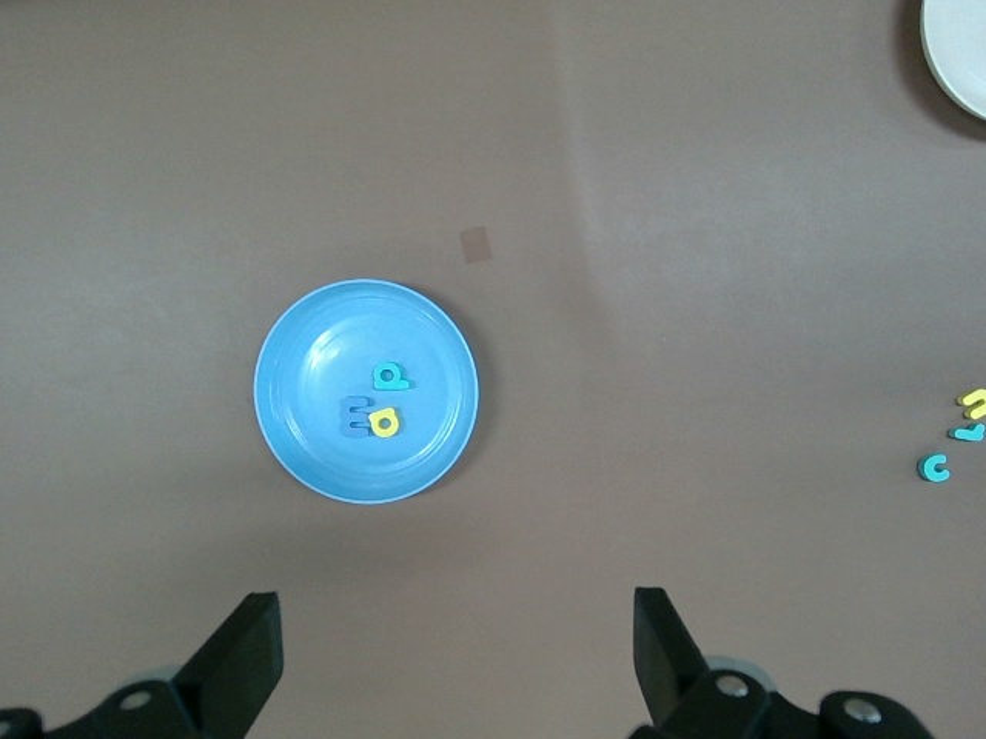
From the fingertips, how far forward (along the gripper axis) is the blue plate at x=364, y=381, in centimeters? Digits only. 38
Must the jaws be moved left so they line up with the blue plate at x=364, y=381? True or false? True.
